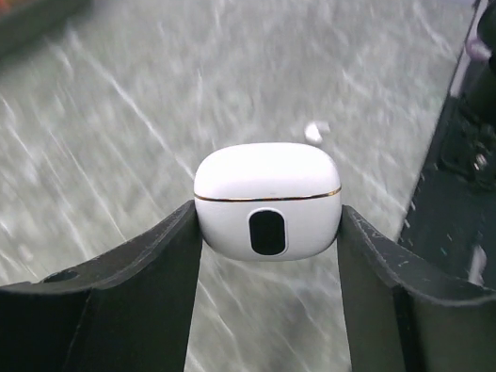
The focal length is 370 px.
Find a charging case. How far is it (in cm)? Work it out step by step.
Location: (268, 197)
Endpoints: (195, 202), (340, 202)
Apparent size = 340 - 195 = 145 px
True size ≈ 5.1 cm
Depth = focal length * true size / apparent size = 370 * 5.1 / 145 = 13.0 cm
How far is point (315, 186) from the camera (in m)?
0.124
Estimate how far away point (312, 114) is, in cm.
39.6
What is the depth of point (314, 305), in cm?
27.5
